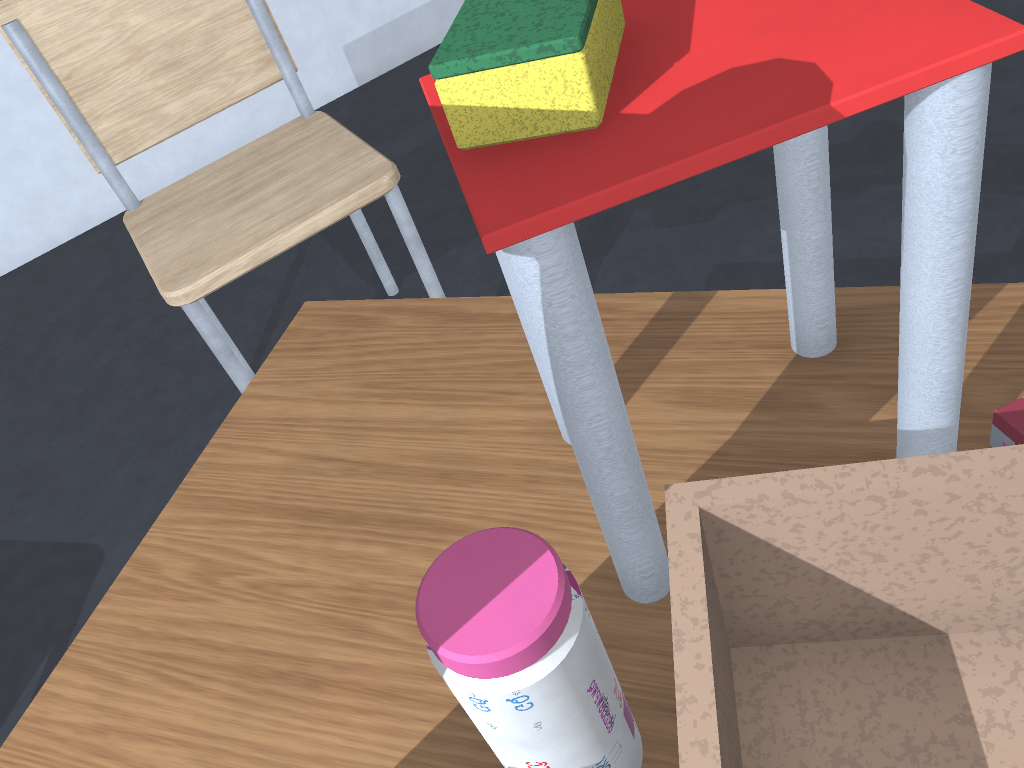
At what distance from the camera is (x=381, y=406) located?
65.0cm

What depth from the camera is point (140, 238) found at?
1535mm

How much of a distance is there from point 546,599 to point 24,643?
1.58 metres

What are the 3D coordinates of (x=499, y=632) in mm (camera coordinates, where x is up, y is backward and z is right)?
(-87, -305, -4)

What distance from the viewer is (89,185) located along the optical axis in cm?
272.2

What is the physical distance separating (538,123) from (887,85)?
0.12 metres

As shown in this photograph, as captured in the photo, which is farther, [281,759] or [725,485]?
[281,759]

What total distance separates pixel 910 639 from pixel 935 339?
144 millimetres

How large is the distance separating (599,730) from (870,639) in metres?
0.15

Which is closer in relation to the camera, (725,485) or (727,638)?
(725,485)

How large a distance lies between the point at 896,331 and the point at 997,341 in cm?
5.7

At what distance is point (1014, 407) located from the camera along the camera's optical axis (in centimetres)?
45.8

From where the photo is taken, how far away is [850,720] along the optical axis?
1.293 feet

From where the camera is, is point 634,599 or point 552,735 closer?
point 552,735

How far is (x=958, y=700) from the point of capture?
387 millimetres

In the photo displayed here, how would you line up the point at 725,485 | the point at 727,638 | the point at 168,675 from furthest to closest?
the point at 168,675
the point at 727,638
the point at 725,485

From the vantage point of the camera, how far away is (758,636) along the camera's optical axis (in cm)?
42.5

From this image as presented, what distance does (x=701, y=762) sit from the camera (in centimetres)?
28.5

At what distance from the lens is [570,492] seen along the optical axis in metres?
0.54

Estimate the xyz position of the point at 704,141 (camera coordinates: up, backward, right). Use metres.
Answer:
(0.086, -0.305, 0.068)

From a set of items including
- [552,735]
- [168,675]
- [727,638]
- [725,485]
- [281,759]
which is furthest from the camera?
[168,675]

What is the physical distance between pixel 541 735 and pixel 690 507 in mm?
108

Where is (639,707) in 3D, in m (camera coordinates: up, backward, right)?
(-0.160, -0.429, 0.063)
